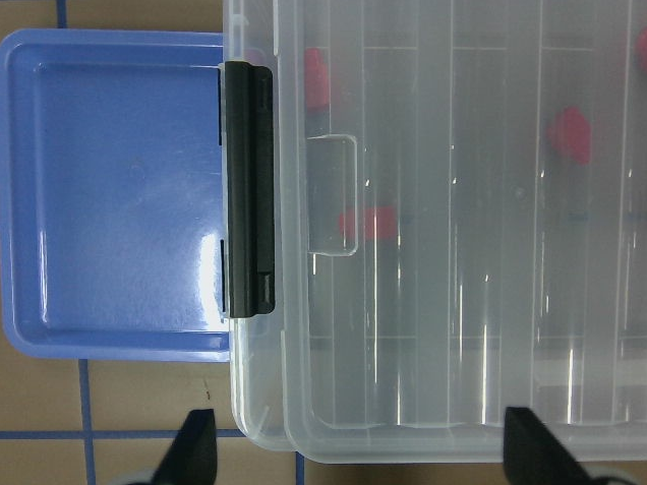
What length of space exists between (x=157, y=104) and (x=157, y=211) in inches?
4.45

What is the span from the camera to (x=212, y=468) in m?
0.142

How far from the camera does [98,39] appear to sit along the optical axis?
471 mm

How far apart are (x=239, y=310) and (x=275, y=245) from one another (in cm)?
5.4

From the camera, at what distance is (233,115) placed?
1.070ft

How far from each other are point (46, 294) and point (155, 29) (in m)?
0.306

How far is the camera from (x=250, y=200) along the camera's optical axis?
1.089 feet

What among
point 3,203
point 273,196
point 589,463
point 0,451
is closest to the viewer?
point 273,196

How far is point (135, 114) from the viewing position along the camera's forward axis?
49.6cm

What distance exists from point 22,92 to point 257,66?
0.308 m

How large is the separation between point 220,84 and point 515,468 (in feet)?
0.963

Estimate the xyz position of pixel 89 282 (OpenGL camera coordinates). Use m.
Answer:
(-0.254, -0.043, -0.511)

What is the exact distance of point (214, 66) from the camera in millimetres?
489

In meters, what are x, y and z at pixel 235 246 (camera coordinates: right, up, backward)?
(-0.062, -0.003, -0.333)

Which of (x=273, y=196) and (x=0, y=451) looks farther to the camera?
(x=0, y=451)

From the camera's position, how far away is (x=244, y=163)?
32.9 cm

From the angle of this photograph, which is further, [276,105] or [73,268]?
[73,268]

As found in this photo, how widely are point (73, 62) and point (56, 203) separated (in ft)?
0.489

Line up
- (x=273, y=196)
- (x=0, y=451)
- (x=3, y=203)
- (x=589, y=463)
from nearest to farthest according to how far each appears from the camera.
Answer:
(x=273, y=196), (x=589, y=463), (x=3, y=203), (x=0, y=451)

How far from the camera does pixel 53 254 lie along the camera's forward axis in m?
0.509

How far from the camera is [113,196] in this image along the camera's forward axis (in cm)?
50.3

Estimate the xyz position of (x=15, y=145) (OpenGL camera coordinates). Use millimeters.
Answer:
(-317, 100, -486)

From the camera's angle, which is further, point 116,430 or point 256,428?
point 116,430
